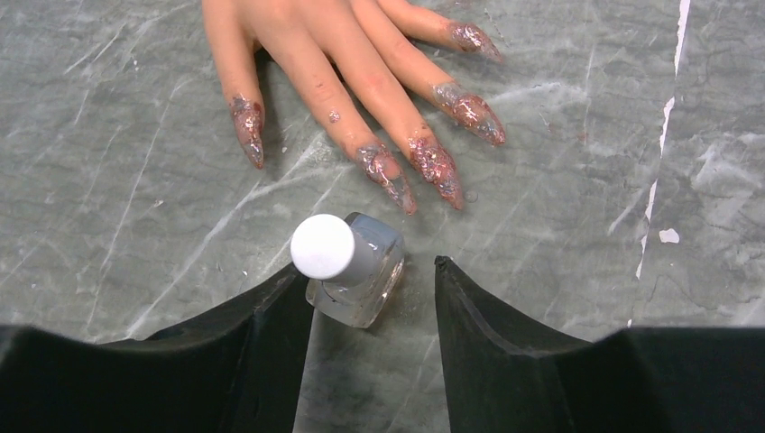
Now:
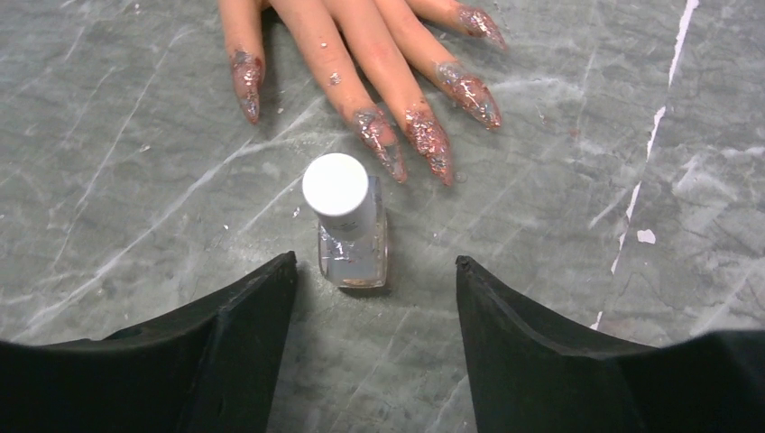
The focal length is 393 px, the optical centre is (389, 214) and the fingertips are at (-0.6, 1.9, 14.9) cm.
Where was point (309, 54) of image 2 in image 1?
[306, 94]
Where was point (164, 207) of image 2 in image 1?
[184, 259]
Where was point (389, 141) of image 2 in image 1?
[394, 173]
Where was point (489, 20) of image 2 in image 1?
[481, 34]
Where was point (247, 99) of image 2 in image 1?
[251, 146]
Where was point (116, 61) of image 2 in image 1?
[122, 120]
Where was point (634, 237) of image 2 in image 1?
[657, 238]
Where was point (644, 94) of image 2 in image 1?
[650, 87]
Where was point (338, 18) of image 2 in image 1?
[330, 52]
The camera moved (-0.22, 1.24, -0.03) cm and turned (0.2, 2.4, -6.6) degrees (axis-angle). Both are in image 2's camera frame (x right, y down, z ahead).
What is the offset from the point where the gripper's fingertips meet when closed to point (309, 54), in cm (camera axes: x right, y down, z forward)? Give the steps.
In image 1: (306, 94)
Lens distortion: small
Without the rotation = (306, 94) rotated by (-0.2, -2.4, 6.6) degrees = (303, 85)
Parallax in y = 85 − 54 = 31 px
Pixels from centre = 85 − 214 = -129 px
Depth = (focal length × move down − pixels from centre × move ahead) ÷ parallax = (393 × 1.24 − (-129) × (-0.03)) ÷ 31 = (487.32 − 3.87) ÷ 31 = 483.45 ÷ 31 = 15.6 cm
Right of the camera = (x − centre x) × depth ÷ focal length = (309 − 389) × 15.6 ÷ 393 = -3.2 cm
Down from the camera = (y − centre y) × depth ÷ focal length = (54 − 214) × 15.6 ÷ 393 = -6.4 cm
From the fingertips = (right, down, depth) − fingertips = (-3.2, -6.4, 15.6) − (-0.6, 1.9, 14.9) = (-2.6, -8.3, 0.7) cm
If I closed now, would that point be between the fingertips? no
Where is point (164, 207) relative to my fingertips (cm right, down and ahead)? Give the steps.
In image 1: (184, 259)
Lens distortion: small
Without the rotation = (184, 259) rotated by (-0.2, -2.4, 6.6) degrees = (159, 236)
Parallax in y = 236 − 207 = 29 px
Pixels from centre = 236 − 214 = 22 px
Depth = (focal length × move down − pixels from centre × move ahead) ÷ parallax = (393 × 1.24 − 22 × (-0.03)) ÷ 29 = (487.32 − (-0.66)) ÷ 29 = 487.98 ÷ 29 = 16.8 cm
Right of the camera = (x − centre x) × depth ÷ focal length = (164 − 389) × 16.8 ÷ 393 = -9.6 cm
Down from the camera = (y − centre y) × depth ÷ focal length = (207 − 214) × 16.8 ÷ 393 = -0.3 cm
From the fingertips = (right, down, depth) − fingertips = (-9.6, -0.3, 16.8) − (-0.6, 1.9, 14.9) = (-9.0, -2.2, 1.9) cm
If I closed now, would that point be between the fingertips? no
